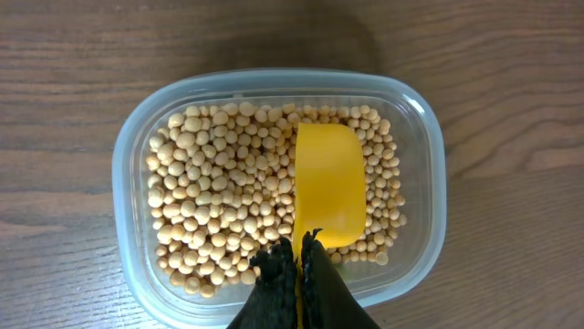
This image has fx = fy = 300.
The scoop is at a depth of 13.6 cm.
The actual length of the scoop is close to 5.7 cm.
The true width of the scoop is 3.2 cm.
